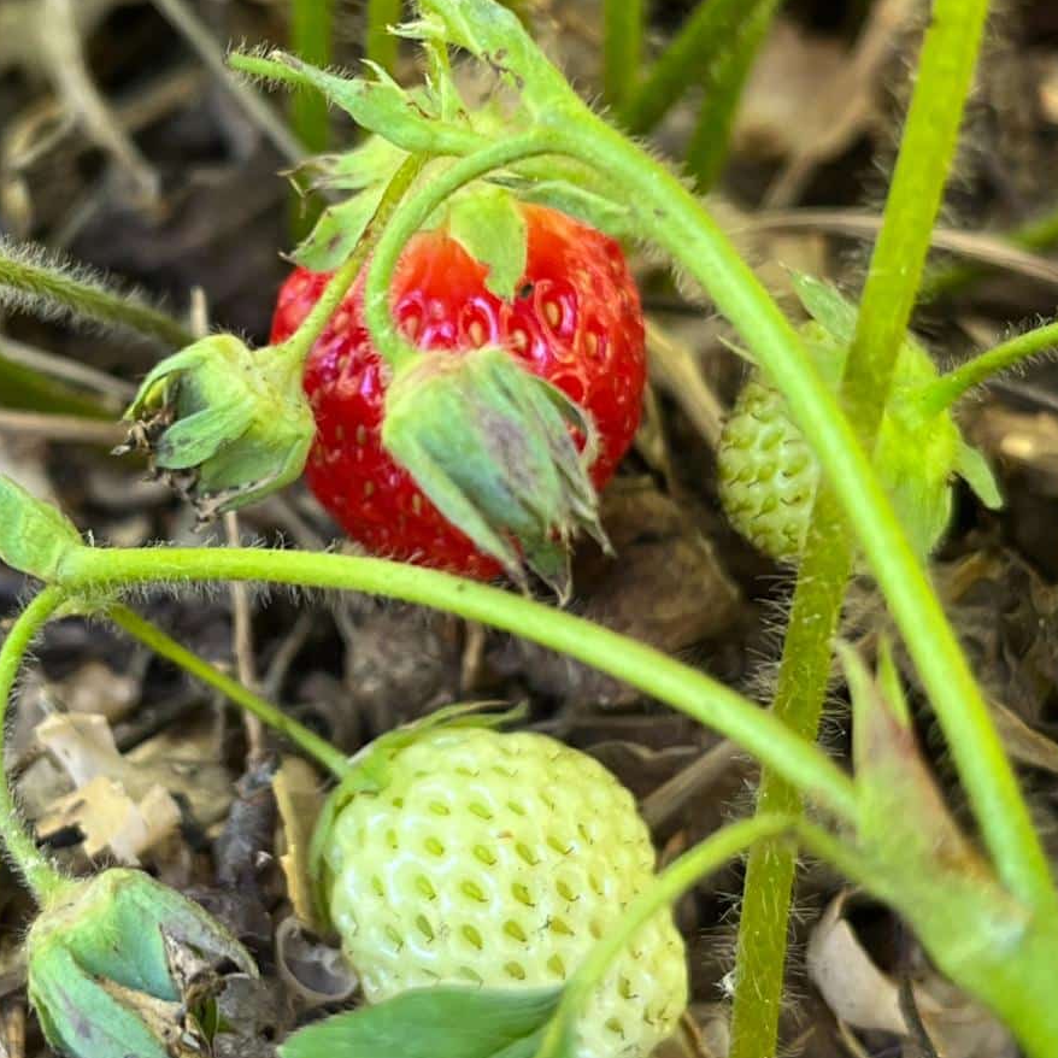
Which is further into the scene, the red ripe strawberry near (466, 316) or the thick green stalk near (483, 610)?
red ripe strawberry
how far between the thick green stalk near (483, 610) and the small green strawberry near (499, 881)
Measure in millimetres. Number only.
28
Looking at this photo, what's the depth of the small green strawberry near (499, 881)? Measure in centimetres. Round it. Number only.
15
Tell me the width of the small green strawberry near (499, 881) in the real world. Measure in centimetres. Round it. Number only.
2
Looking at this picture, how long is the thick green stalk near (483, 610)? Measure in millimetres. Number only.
40
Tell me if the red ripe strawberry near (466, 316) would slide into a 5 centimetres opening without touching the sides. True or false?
true
